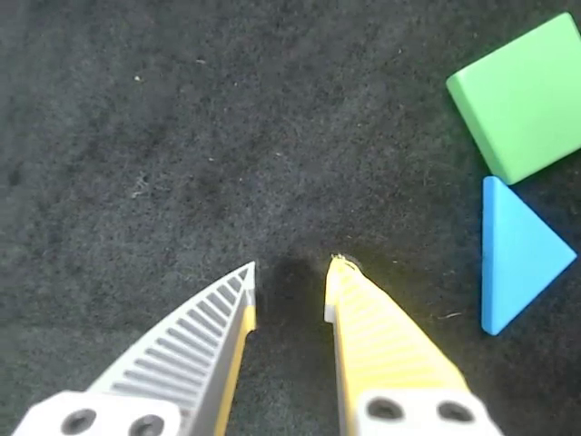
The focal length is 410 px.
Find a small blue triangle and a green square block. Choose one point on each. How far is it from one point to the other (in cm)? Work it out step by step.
Small blue triangle: at (525, 254), depth: about 11.9 cm
Green square block: at (517, 97), depth: about 11.3 cm
Gap in the image plane: about 4.4 cm
Depth gap = 11.9 - 11.3 = 0.6 cm
Total distance = sqrt(gap in the image plane^2 + depth gap^2) = sqrt(4.4^2 + 0.6^2) = 4.4 cm
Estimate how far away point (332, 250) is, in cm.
12.9
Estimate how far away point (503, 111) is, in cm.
11.3
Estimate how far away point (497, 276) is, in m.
0.120
